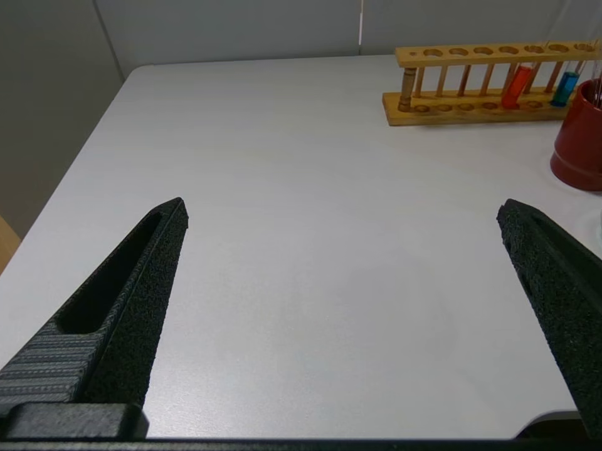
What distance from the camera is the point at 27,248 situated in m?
0.396

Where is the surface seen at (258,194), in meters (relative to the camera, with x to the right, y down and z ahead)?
(-0.045, -0.033, 0.432)

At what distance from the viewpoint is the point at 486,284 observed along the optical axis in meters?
0.339

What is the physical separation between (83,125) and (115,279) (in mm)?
816

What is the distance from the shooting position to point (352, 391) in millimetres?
283

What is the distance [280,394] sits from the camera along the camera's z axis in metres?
0.284

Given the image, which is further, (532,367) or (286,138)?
(286,138)

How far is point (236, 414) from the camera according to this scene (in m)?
0.276

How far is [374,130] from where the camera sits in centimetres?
50.0

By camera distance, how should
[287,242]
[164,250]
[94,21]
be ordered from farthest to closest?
[94,21]
[287,242]
[164,250]

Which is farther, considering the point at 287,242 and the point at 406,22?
the point at 406,22

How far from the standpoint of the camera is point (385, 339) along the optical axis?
12.16 inches

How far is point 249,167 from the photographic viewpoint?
0.463m

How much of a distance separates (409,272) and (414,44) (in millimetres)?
475

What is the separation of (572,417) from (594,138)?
26.1cm

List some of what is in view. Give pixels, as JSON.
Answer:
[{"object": "blue tube", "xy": [565, 89]}]

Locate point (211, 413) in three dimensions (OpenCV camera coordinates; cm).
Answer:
(-6.1, 12.8, 27.8)

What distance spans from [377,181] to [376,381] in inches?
8.64
